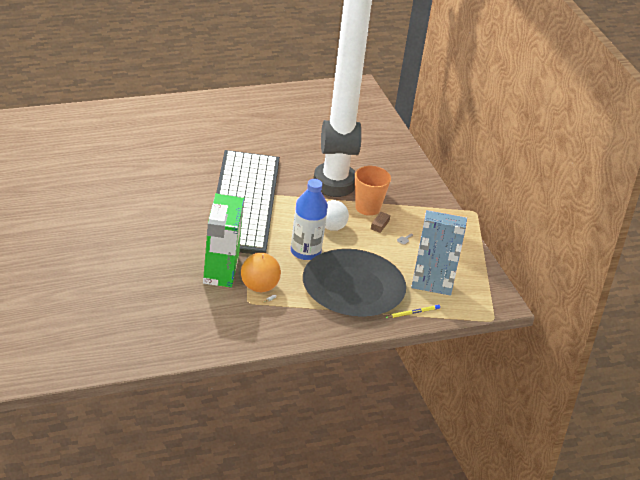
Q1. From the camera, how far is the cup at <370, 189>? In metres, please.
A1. ~3.26 m

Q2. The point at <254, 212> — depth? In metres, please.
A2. ~3.25 m

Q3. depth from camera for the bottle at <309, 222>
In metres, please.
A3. ~3.10 m

